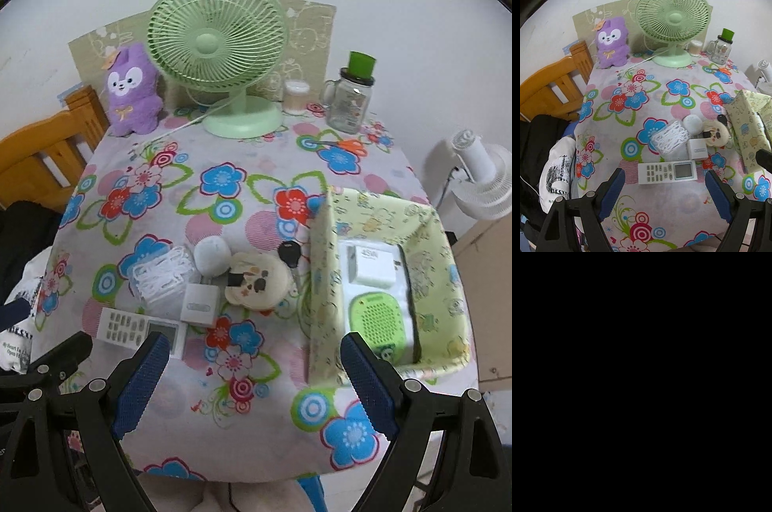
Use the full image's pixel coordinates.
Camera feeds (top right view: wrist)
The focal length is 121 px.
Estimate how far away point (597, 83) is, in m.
0.364
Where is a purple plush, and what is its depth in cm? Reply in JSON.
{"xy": [612, 43], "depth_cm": 31.2}
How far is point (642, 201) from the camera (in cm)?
22.6
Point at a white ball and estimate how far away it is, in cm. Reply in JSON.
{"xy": [692, 122], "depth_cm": 28.5}
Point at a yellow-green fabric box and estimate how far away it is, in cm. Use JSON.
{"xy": [759, 126], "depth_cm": 20.2}
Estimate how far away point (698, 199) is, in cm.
23.3
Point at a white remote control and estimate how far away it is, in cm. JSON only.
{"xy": [667, 172], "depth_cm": 23.7}
